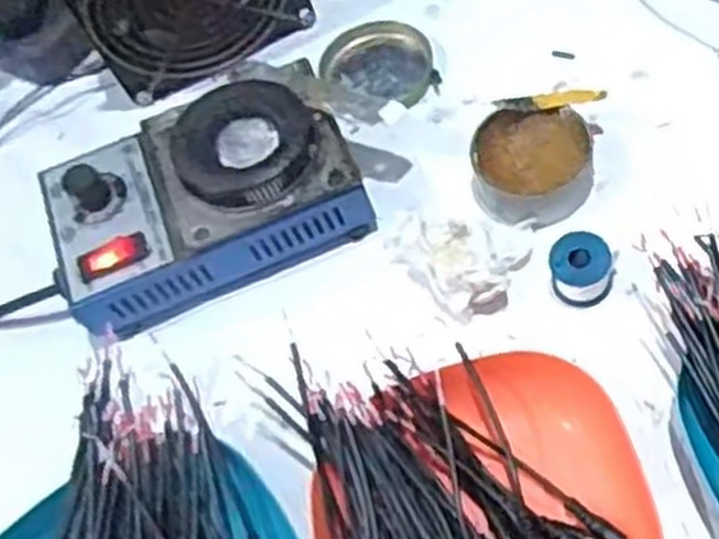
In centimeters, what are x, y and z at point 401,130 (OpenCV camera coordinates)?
(2.4, -7.8, 55.2)

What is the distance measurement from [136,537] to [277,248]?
0.493ft

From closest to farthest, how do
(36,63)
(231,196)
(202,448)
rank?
(202,448), (231,196), (36,63)

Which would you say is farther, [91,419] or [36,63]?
[36,63]

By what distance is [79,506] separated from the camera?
44.4cm

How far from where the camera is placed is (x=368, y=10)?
1.976ft

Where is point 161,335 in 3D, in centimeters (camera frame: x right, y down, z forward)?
(-8.6, 2.9, 46.6)

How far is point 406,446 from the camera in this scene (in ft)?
1.405

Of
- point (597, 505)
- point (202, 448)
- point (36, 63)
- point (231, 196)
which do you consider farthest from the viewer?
point (36, 63)

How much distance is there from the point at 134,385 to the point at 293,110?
150 millimetres

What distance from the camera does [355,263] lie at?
1.670 ft

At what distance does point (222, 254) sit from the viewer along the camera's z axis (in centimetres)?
50.1

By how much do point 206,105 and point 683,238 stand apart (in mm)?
246

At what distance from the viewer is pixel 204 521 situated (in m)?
0.445

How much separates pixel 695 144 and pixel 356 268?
7.57 inches

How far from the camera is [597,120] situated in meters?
0.522

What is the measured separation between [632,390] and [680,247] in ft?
0.236

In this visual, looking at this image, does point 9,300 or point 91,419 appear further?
point 9,300

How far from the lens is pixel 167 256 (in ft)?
1.632

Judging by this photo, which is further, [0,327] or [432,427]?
[0,327]

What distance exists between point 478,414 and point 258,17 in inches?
11.16

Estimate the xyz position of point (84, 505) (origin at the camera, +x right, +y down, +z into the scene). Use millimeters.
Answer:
(-111, 98, 445)

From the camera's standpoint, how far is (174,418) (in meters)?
0.457
